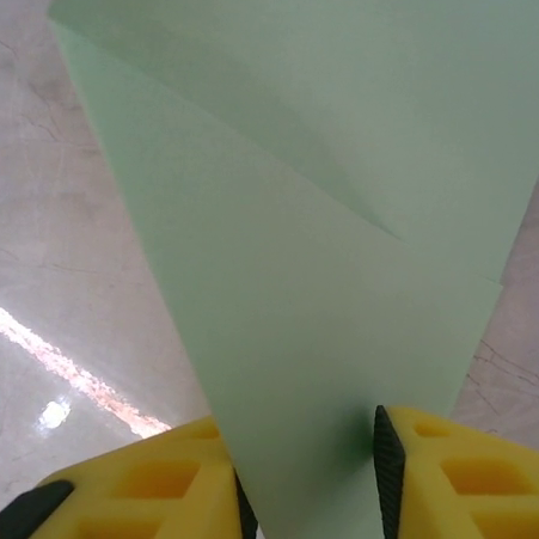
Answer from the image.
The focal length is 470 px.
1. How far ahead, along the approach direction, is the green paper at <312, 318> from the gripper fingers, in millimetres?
20 millimetres.
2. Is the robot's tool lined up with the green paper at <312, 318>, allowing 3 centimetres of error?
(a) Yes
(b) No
(a)
